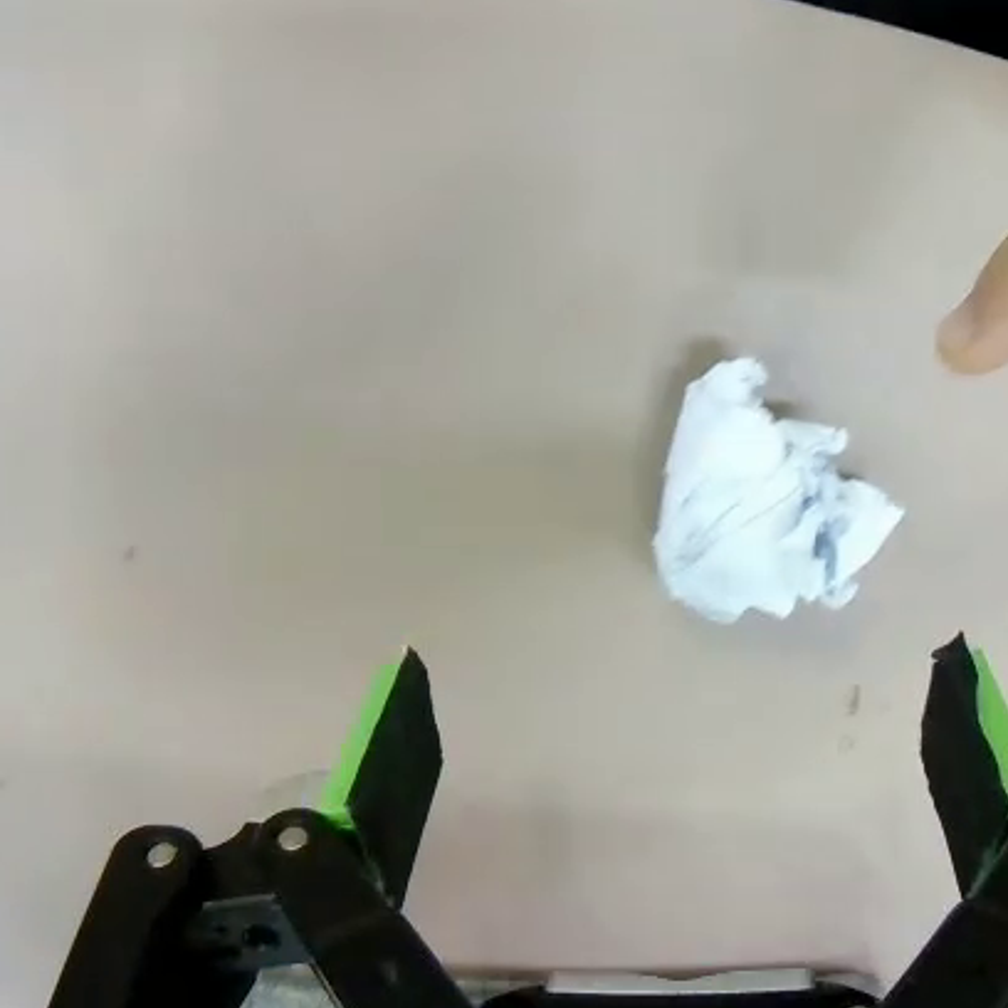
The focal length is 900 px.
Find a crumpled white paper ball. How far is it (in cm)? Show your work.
Location: (767, 492)
Edges: (667, 450), (860, 570)
Size in the image = √((860 − 667)² + (570 − 450)²) = 227 px
True size ≈ 4.9 cm
Depth = focal length × true size ÷ size in the image = 900 × 4.9 ÷ 227 = 19.4 cm
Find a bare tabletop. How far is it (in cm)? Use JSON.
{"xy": [226, 280], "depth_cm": 18.4}
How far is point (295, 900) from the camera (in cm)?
8.4
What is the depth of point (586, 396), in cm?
20.2
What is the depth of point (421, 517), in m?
0.20
